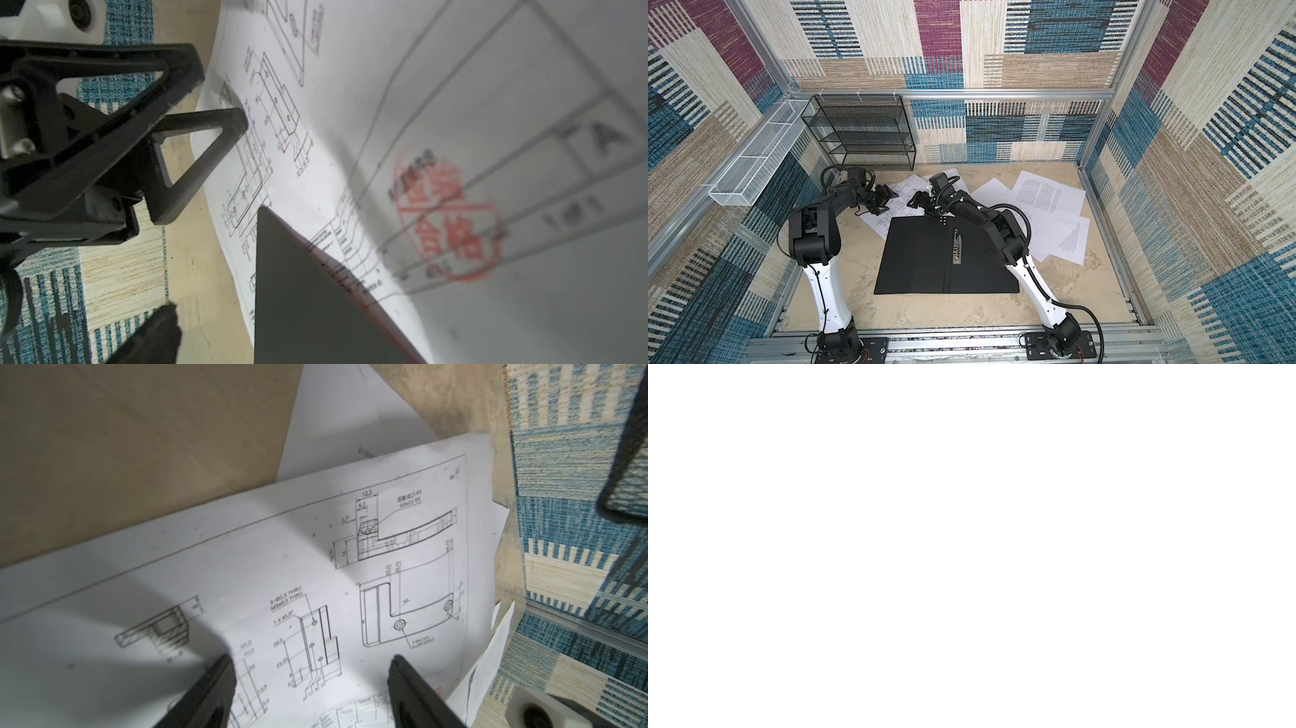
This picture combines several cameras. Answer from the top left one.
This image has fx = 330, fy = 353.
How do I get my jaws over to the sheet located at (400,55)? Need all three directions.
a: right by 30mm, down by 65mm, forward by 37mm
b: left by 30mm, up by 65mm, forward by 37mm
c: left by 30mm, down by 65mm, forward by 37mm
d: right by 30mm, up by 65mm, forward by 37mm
d: right by 30mm, up by 65mm, forward by 37mm
